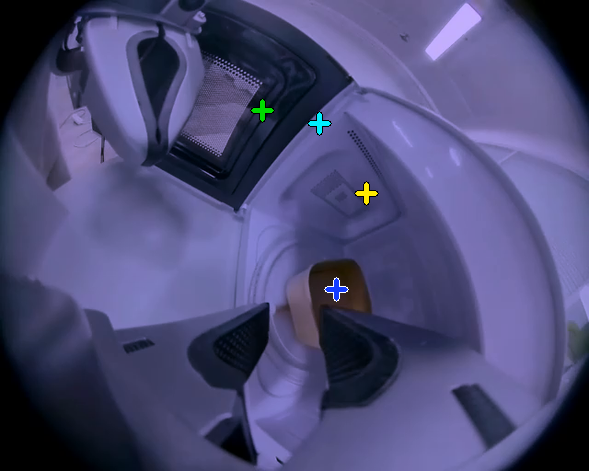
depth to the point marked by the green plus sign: 12 centimeters
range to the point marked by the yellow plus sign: 23 centimeters
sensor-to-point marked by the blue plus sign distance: 24 centimeters
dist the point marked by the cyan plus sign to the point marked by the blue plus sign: 25 centimeters
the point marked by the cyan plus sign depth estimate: 12 centimeters
